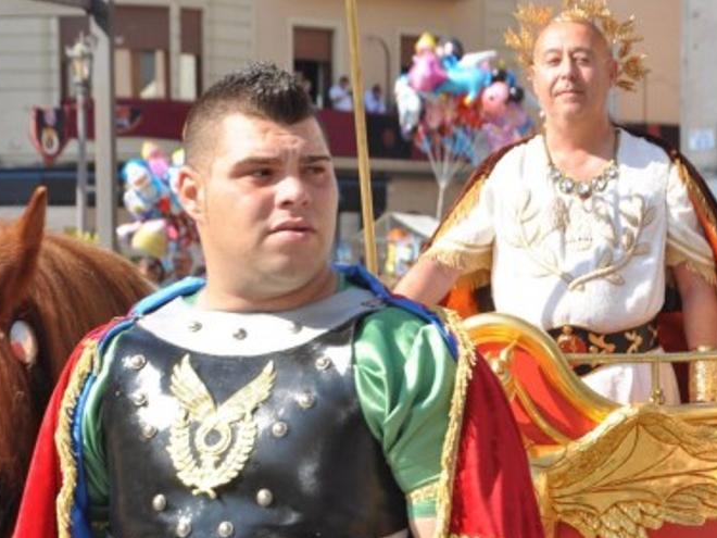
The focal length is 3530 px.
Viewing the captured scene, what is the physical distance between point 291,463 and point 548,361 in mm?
3058

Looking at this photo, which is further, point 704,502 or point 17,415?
point 704,502

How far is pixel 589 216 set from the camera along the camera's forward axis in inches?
366

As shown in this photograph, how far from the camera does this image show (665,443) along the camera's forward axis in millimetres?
8405

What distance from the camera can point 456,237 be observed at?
955cm

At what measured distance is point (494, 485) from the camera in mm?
5235

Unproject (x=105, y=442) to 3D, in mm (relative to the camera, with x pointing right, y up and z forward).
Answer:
(-396, -273, 5541)

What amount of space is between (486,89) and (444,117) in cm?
143

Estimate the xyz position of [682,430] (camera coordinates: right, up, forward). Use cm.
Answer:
(77, -39, 841)

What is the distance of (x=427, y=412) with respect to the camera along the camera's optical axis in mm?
5235

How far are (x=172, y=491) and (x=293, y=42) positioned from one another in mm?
48499

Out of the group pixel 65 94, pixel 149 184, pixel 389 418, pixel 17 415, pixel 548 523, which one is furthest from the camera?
pixel 65 94

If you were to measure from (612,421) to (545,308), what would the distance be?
113cm

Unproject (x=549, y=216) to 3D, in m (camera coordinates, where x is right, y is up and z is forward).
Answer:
(0.50, 0.14, 9.29)

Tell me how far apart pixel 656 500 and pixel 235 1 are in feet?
146

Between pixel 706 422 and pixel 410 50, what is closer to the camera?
pixel 706 422

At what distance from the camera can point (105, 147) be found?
13306 mm

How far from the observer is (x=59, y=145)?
4695cm

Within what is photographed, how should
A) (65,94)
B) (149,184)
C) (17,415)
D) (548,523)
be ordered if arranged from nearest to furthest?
(17,415) < (548,523) < (149,184) < (65,94)

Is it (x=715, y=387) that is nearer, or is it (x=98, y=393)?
(x=98, y=393)

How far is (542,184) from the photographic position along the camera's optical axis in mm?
9355

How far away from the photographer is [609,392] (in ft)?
30.4

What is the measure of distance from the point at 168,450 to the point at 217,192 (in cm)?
40
